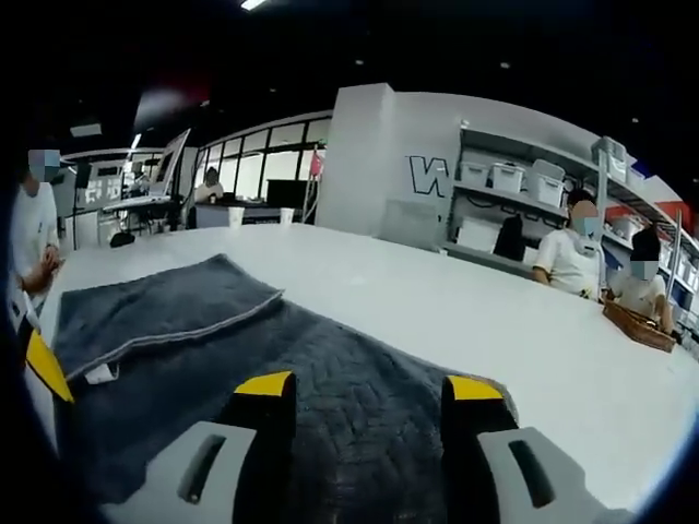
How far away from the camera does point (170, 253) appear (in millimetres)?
415

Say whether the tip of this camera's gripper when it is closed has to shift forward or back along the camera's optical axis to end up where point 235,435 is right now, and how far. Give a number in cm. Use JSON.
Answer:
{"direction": "back", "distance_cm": 7.7}

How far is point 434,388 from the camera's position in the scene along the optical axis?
0.18 meters

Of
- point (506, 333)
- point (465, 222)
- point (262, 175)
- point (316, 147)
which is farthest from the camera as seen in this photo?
point (262, 175)

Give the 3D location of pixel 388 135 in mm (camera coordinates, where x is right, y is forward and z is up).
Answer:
(331, 2407, 1645)

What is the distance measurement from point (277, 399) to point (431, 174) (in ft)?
8.97

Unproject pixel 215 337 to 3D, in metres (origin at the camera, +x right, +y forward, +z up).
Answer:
(-0.144, 0.192, -0.064)

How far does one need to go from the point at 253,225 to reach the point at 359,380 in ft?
3.23

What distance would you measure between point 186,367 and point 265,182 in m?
4.68

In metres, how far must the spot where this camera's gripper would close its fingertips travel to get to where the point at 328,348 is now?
0.10

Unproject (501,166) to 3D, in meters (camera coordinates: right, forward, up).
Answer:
(1.187, 1.532, 0.901)

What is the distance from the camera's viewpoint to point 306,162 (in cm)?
356.1

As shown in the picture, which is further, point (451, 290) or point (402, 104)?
point (402, 104)

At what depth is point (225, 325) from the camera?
8.04 inches

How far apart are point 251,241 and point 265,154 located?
14.272 ft

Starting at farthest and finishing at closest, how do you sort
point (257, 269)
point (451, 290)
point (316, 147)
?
point (316, 147), point (451, 290), point (257, 269)

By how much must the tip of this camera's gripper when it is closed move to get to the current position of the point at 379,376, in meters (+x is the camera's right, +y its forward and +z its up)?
(0.005, 0.062, -0.035)

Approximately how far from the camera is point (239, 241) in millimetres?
619

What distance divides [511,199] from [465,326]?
1808 millimetres

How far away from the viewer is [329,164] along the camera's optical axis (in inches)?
104.59

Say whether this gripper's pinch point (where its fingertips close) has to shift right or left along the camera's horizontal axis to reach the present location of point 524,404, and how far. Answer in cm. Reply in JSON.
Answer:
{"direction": "right", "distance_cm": 15.0}

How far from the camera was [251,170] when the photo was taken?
419.5cm

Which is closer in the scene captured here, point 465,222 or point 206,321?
point 206,321

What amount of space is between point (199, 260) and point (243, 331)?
30.9 centimetres

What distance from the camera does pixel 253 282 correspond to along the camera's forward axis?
12.63 inches

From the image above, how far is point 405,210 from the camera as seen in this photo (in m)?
2.00

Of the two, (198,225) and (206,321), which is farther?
(198,225)
